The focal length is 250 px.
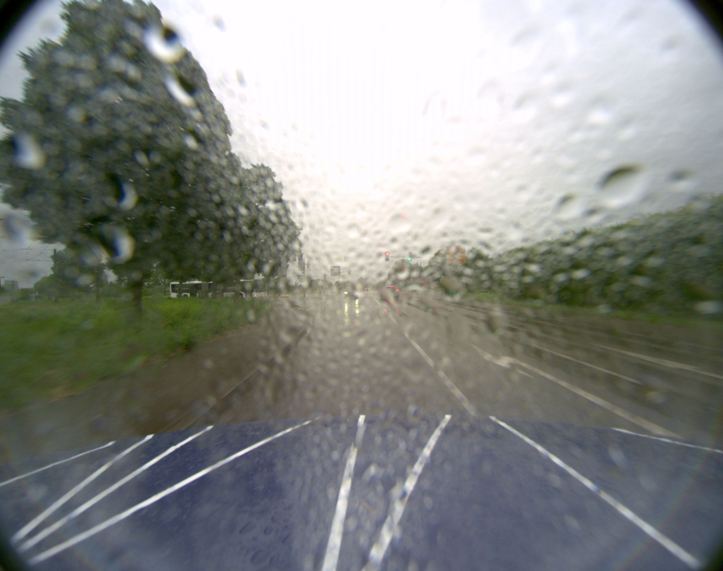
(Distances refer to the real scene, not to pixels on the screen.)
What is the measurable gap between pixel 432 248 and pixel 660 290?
25479 mm

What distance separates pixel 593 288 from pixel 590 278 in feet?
1.65

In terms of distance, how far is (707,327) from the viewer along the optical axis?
292 inches

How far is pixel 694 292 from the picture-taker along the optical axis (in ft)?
27.3

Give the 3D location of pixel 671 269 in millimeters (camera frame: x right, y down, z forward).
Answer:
(10663, -640, 8765)

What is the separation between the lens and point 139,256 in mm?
6040

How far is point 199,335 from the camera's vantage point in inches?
231

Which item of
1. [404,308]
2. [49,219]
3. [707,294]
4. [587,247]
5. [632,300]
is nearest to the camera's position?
[49,219]

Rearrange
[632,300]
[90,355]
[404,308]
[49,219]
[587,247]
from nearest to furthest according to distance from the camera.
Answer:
[90,355] → [49,219] → [632,300] → [587,247] → [404,308]

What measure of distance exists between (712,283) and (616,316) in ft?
8.70

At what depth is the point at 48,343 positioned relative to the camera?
5.75 meters

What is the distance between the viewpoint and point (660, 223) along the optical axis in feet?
30.2

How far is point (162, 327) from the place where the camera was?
7.13 metres

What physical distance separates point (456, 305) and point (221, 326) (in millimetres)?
17120

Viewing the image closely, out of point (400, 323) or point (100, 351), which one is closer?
point (100, 351)

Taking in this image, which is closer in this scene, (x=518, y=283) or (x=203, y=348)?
(x=203, y=348)

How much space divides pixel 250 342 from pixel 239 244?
9.80ft

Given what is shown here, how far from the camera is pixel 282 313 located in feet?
46.0

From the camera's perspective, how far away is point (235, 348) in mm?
6274

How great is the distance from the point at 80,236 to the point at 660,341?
17.6m

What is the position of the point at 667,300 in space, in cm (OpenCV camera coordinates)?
(1072, 42, 894)

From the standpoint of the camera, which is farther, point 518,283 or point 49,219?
point 518,283

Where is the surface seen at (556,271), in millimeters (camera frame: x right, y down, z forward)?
(10647, -912, 13942)
